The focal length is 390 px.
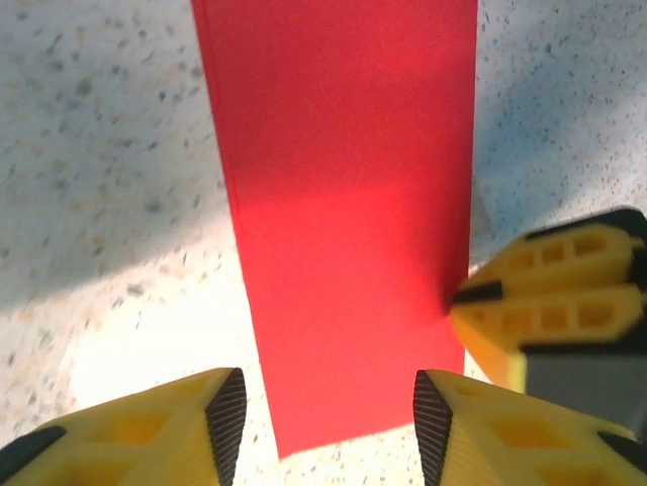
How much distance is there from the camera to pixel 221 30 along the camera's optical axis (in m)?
0.11

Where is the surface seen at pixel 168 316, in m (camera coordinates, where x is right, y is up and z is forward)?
(-0.051, -0.024, 0.128)

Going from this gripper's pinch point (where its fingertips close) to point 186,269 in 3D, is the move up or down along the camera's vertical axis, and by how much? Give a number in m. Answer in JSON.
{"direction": "up", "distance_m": 0.025}

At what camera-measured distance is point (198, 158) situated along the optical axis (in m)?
0.12

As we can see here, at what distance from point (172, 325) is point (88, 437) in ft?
0.23

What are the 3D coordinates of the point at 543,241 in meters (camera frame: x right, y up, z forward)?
(0.085, 0.000, 0.150)

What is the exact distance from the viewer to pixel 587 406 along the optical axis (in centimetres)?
12.2

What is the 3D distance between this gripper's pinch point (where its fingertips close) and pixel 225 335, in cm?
5.8

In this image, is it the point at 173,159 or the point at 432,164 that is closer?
the point at 173,159

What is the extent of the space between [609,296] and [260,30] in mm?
132

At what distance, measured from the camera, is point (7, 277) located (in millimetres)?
105

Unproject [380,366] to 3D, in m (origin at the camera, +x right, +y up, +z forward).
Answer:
(0.026, -0.056, 0.178)

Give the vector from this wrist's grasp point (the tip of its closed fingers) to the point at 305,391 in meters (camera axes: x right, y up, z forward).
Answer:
(-0.009, -0.027, 0.070)

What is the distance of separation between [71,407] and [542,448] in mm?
130

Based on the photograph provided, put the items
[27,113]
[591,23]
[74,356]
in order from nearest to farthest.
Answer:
[27,113] → [74,356] → [591,23]

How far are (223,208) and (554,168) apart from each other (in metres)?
0.16

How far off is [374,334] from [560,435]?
0.361 ft

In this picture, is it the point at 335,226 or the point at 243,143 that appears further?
the point at 335,226

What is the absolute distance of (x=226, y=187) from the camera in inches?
4.90

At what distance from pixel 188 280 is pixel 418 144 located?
0.321 feet

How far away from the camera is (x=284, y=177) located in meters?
0.13

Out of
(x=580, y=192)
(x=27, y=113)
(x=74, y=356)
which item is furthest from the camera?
(x=580, y=192)

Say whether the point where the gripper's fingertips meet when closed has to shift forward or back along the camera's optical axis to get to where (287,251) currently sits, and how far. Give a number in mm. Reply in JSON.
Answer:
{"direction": "forward", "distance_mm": 48}

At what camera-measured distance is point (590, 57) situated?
0.18m

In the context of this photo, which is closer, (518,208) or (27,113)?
(27,113)

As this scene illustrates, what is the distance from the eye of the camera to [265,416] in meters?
0.16

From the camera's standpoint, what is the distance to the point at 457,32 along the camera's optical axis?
0.14 meters
